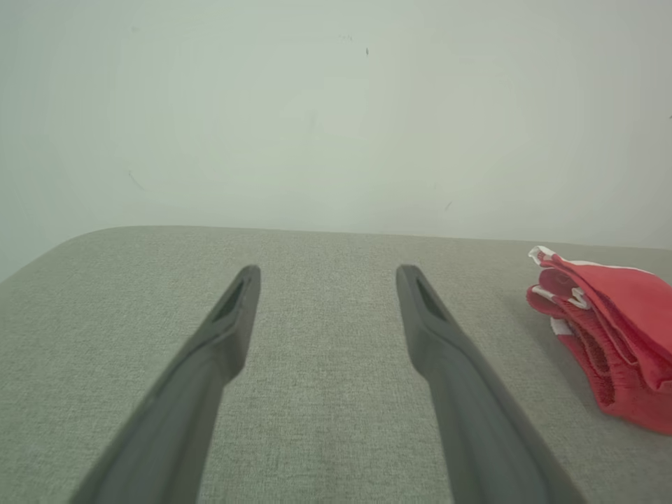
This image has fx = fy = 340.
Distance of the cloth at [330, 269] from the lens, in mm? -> 370 millimetres
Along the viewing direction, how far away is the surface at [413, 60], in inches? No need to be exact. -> 22 inches
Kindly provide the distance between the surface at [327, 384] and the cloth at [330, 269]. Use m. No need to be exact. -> 0.15 metres
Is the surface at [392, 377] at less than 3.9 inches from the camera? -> nope
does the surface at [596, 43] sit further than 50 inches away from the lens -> nope
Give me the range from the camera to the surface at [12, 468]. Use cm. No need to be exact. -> 17 centimetres
